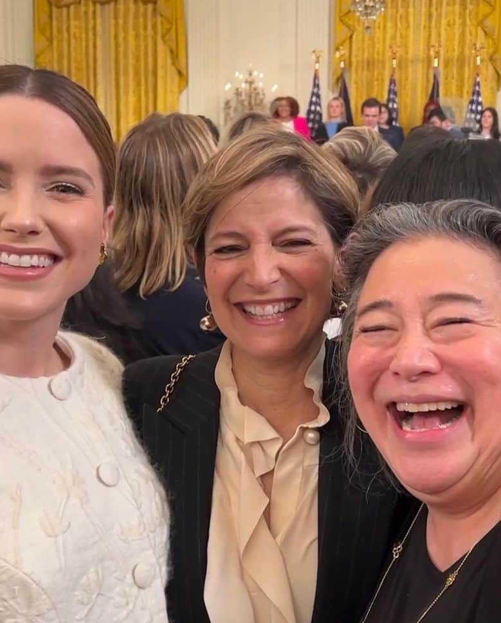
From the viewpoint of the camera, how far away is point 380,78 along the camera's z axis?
1162cm

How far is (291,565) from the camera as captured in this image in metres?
1.71

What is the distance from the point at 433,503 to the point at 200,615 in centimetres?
54

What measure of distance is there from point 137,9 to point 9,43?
6.14 feet

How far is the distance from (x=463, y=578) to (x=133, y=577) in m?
0.53

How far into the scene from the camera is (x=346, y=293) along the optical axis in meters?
1.67

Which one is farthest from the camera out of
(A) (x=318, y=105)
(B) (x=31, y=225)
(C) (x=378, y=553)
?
(A) (x=318, y=105)

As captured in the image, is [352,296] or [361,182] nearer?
[352,296]

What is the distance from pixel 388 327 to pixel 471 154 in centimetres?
62

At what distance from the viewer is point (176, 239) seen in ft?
9.42

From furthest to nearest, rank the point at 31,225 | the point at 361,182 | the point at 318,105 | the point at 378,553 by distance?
the point at 318,105, the point at 361,182, the point at 378,553, the point at 31,225

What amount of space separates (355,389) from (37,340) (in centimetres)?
54

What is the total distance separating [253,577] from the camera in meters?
1.69

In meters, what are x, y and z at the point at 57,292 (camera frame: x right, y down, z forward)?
(-0.31, -0.03, 1.43)

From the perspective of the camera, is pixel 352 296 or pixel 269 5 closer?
pixel 352 296

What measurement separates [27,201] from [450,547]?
0.86 meters

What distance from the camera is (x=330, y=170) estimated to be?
6.10 feet

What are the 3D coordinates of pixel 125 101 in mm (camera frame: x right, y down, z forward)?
(-1736, -2908, 12295)

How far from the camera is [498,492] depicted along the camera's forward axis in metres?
1.34

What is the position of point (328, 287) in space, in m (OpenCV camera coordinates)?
(0.16, -0.05, 1.85)

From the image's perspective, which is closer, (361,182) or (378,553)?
(378,553)

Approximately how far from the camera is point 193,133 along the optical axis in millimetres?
3000

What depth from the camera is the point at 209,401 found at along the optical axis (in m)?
1.85
